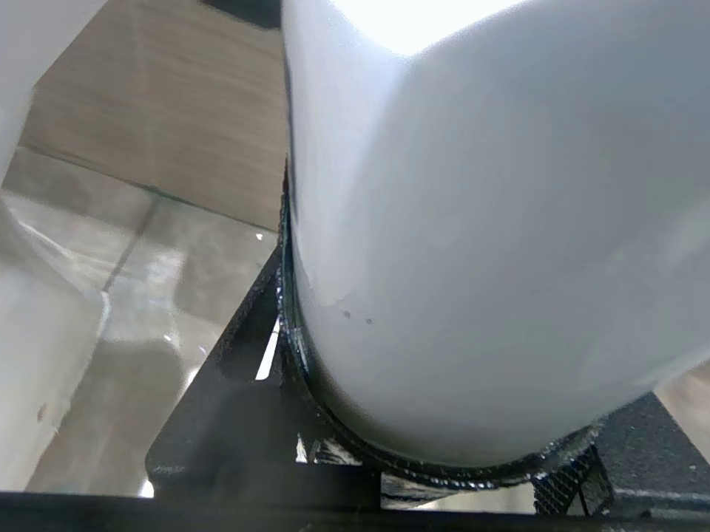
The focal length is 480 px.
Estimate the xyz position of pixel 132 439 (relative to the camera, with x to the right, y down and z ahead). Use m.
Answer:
(-0.208, 0.163, 0.447)

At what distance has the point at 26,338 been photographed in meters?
0.386

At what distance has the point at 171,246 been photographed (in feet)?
1.818

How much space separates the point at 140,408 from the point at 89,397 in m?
0.049

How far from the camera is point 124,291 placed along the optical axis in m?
0.514

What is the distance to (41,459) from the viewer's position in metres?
0.426

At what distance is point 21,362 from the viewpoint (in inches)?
15.02

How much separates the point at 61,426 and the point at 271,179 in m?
0.312

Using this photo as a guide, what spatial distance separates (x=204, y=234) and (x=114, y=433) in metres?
0.236

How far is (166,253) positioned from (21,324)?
0.605 ft

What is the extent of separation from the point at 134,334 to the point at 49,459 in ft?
0.432

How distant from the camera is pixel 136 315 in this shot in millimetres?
505

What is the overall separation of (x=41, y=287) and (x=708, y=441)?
31.06 inches

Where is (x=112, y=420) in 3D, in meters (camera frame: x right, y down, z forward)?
(-0.229, 0.146, 0.452)

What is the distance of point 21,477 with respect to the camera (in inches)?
15.93

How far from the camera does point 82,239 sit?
532 mm

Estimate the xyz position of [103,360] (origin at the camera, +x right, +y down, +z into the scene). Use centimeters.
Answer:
(-25.0, 9.5, 47.7)

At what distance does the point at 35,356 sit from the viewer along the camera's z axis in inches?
15.52
